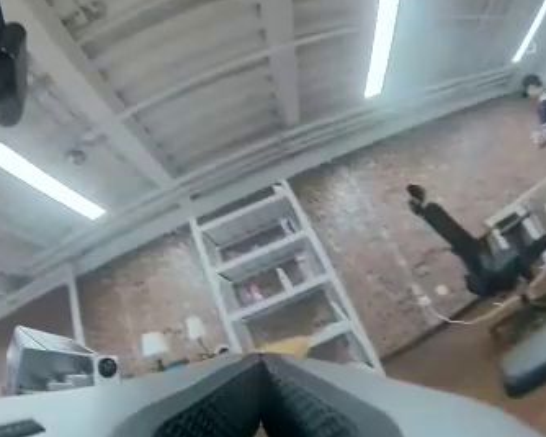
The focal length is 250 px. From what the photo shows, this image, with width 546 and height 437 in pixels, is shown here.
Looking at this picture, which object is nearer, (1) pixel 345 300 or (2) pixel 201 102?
(1) pixel 345 300

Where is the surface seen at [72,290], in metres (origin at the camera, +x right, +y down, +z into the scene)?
(-2.702, 0.956, 2.680)

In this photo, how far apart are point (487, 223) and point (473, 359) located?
6.401 feet

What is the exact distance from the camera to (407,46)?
2.368 meters

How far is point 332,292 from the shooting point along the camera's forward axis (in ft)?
7.849

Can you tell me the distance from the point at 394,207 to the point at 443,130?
1544 mm

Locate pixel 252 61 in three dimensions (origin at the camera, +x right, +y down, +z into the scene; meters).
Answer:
(-0.184, -1.503, 2.142)

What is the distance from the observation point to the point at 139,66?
1710 millimetres

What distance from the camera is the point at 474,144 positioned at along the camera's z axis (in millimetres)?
2886

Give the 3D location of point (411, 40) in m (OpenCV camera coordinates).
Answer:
(1.584, -2.039, 2.291)

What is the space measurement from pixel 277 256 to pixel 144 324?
173.3 centimetres

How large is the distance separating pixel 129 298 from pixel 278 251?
193.7cm

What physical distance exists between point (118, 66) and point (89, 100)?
17.45 inches

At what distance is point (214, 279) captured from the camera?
199.3cm

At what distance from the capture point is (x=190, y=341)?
2347mm

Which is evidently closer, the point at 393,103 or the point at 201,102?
the point at 201,102

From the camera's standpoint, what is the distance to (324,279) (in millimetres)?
1891

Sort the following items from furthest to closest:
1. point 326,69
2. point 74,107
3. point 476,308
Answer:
point 326,69 → point 476,308 → point 74,107

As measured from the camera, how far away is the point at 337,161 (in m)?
3.012

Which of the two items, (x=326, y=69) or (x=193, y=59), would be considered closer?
(x=193, y=59)

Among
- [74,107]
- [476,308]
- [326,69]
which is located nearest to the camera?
[74,107]

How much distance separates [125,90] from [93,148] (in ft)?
2.300

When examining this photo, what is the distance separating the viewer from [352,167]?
116.26 inches
